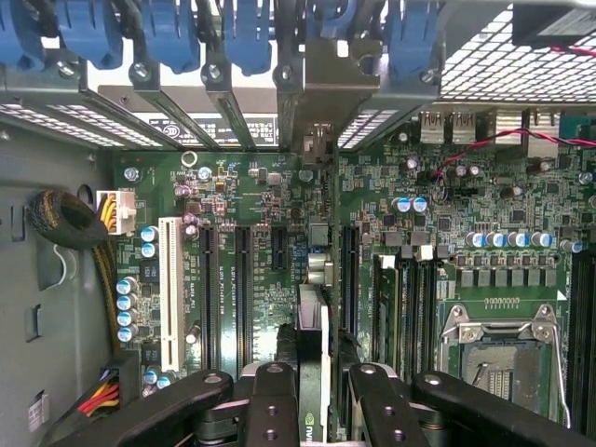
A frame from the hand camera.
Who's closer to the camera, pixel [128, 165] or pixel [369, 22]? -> Pixel [369, 22].
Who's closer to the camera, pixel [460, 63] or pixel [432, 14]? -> Pixel [432, 14].
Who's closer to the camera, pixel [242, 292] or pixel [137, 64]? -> Pixel [137, 64].
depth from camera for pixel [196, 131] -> ~16.4 cm.
